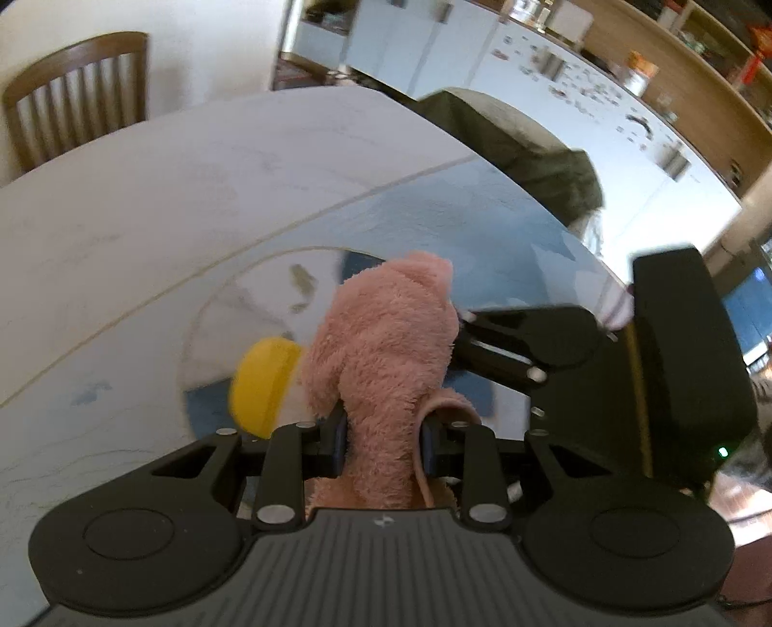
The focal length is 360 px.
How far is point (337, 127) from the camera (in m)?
0.475
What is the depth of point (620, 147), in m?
1.393
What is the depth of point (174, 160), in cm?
34.5
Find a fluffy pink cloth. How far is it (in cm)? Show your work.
Position in the image: (379, 353)
Endpoints: (304, 386), (443, 378)
Size in pixels = √((443 - 304)² + (386 - 378)²) = 139 px
Actual size ≈ 5.5 cm
Distance = focal length · actual size / size in pixels = 360 · 5.5 / 139 = 14.2 cm
